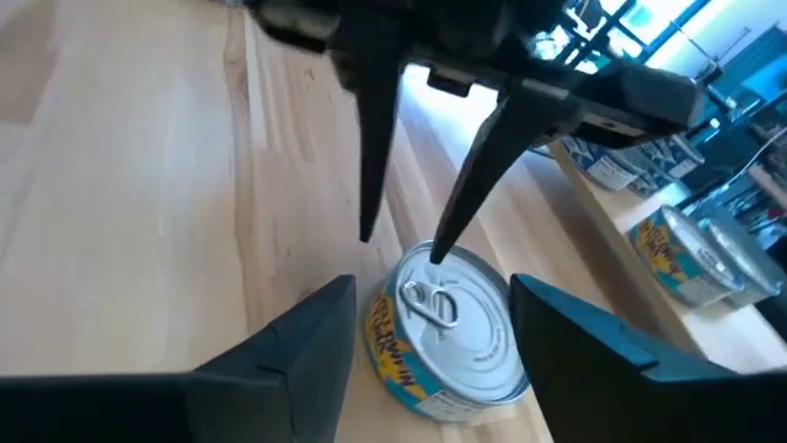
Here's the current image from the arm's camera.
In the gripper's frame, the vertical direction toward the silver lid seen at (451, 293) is down.
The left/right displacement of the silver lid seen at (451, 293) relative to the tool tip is 1.3 cm to the right.
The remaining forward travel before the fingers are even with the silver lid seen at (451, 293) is 7.2 cm.
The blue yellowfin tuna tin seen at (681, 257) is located 28.0 cm from the end effector's fingertips.
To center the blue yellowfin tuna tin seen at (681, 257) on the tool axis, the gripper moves 20.2 cm to the right and 7.5 cm down.
